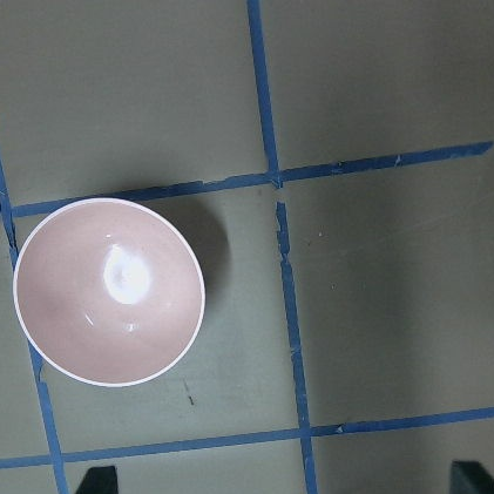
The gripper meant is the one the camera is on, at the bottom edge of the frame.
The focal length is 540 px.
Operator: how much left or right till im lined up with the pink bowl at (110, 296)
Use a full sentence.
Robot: The off-center distance of the pink bowl from the gripper centerline is 13 centimeters left.
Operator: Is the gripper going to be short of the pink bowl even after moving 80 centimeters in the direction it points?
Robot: No
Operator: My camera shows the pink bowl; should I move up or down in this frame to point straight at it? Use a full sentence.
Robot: In the camera picture, the jaws need to travel toward the pink bowl by going up.
